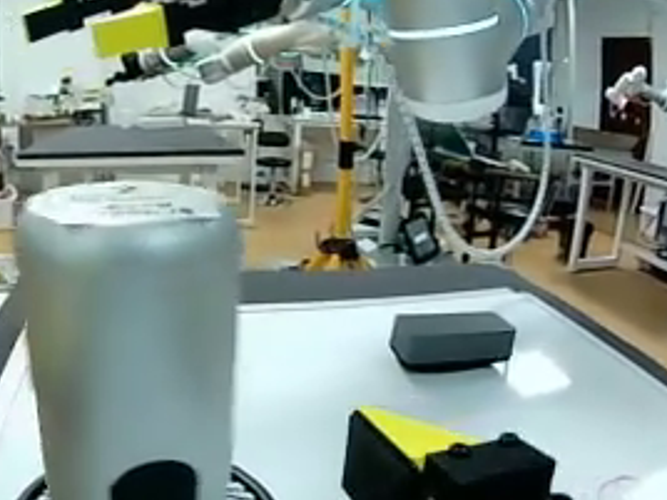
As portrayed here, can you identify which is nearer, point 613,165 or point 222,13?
point 222,13

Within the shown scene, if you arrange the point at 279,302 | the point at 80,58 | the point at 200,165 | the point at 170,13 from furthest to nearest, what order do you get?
the point at 80,58 → the point at 200,165 → the point at 279,302 → the point at 170,13

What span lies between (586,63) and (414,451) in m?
6.244

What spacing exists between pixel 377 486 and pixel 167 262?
0.062 m

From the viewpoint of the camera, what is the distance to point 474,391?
16.47 inches

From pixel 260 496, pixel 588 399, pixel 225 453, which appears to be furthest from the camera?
pixel 588 399

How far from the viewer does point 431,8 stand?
14.94 inches

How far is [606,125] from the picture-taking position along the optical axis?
212.09 inches

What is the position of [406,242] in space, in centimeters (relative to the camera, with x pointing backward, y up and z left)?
(-222.1, 3.0, -31.4)

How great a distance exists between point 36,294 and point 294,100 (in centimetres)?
450.8

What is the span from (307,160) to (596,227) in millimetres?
2780

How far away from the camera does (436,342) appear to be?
17.13 inches

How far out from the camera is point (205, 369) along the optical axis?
104 millimetres

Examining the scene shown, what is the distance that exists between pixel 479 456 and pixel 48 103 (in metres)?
4.223

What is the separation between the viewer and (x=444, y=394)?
412 mm

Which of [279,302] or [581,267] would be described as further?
[581,267]

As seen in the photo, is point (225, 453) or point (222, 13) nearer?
point (225, 453)

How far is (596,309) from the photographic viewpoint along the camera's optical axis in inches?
107.09

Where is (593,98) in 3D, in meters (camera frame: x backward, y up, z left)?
(-5.301, 1.594, -3.071)

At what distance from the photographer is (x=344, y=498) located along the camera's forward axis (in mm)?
287

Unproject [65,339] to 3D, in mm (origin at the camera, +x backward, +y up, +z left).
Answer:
(-87, -17, 49)

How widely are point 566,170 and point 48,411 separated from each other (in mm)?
4965

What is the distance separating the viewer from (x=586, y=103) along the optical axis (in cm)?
530.9
